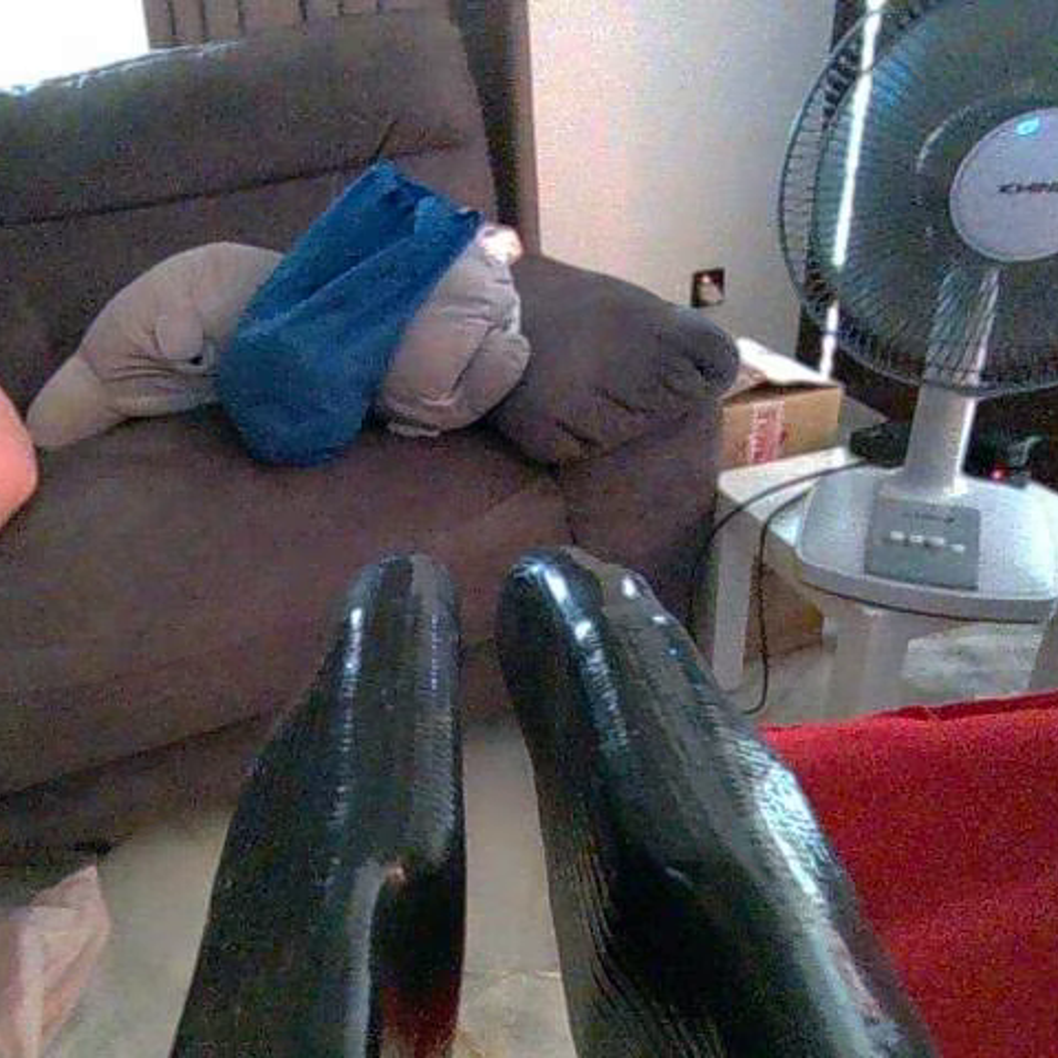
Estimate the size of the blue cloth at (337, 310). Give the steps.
Physical span ≈ 36.0 cm
Edge pixels: (253, 453), (412, 183)
Span in pixels = √((412 − 253)² + (453 − 183)²) = 313 px
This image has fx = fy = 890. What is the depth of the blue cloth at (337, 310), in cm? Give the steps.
Distance from the camera = focal length × physical span / span in pixels = 890 × 36.0 / 313 = 102.4 cm
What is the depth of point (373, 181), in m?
1.04
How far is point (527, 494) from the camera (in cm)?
100.1
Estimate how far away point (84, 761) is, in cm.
93.2
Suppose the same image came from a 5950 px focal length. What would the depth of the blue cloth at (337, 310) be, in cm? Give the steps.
Distance from the camera = focal length × physical span / span in pixels = 5950 × 36.0 / 313 = 684.3 cm
